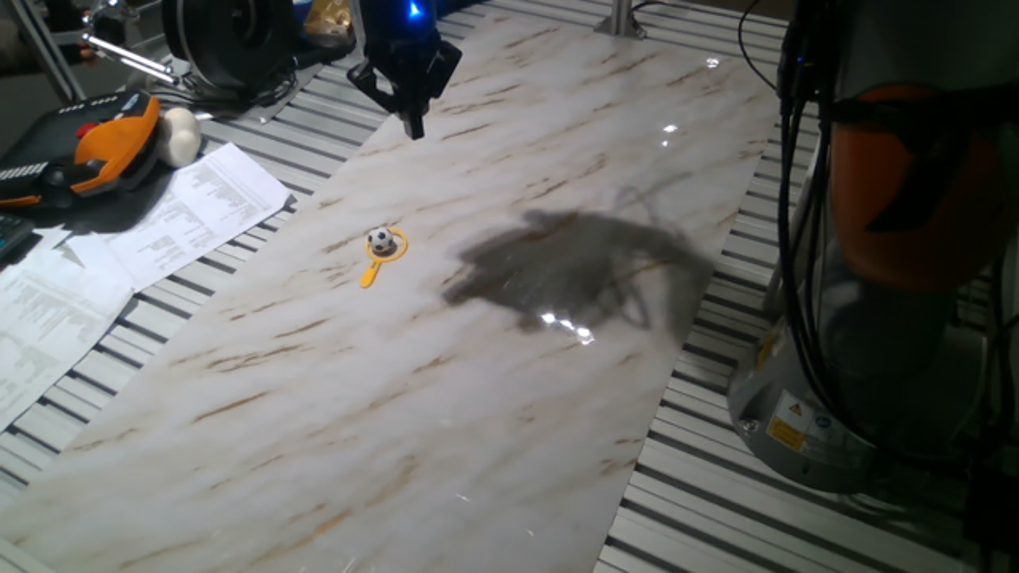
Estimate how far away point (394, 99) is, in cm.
79.4
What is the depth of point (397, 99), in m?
0.796
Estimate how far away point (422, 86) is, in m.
0.789
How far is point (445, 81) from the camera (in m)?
0.805
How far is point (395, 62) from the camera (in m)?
0.751
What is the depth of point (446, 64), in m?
0.794
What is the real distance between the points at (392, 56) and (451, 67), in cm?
7.3
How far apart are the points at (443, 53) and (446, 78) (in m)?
0.027
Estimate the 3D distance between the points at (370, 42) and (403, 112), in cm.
9.1
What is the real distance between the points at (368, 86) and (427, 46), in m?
0.075
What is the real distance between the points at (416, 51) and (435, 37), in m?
0.026
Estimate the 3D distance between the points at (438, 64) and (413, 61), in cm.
4.1
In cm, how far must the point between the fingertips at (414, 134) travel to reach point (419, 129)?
1.3
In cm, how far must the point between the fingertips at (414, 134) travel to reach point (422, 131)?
1.4
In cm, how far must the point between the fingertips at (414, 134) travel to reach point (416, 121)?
1.7
